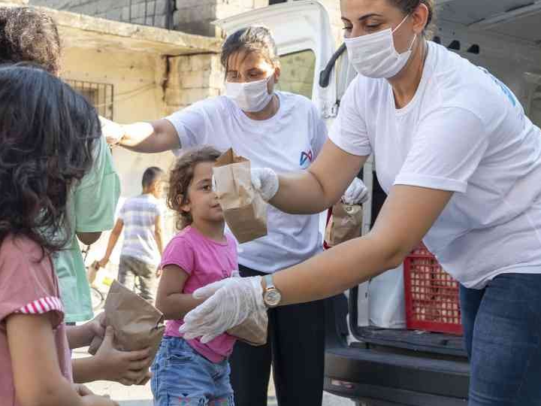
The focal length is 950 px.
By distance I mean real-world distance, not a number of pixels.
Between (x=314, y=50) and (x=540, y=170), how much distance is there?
272 centimetres

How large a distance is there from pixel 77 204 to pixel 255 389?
155 centimetres

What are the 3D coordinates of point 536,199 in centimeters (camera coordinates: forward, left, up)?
(284, -79, 1)

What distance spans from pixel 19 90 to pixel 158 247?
20.9 feet

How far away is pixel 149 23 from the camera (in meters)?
15.5

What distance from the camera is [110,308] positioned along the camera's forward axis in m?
2.03

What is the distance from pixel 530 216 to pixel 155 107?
12050 millimetres

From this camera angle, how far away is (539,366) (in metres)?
2.76

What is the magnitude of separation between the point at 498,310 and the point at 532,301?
10 cm

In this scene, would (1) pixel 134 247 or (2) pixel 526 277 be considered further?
(1) pixel 134 247

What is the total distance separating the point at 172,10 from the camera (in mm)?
15006

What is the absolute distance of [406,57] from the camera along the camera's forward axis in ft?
9.20

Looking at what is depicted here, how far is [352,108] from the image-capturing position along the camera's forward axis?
3.13 m

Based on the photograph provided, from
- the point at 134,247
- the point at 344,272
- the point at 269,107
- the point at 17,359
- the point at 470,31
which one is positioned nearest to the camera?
the point at 17,359

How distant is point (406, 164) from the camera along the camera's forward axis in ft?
8.53

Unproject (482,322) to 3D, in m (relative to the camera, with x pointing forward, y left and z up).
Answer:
(2.80, -0.62, -0.35)

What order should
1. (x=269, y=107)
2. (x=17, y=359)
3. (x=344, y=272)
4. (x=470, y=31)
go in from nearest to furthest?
(x=17, y=359) < (x=344, y=272) < (x=269, y=107) < (x=470, y=31)

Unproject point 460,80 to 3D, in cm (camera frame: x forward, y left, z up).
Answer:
(270, -54, 35)

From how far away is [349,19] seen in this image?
9.37ft

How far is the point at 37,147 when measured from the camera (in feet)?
6.13

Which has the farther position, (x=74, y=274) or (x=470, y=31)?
(x=470, y=31)

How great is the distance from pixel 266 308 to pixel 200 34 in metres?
12.3

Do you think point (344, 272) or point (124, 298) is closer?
point (124, 298)
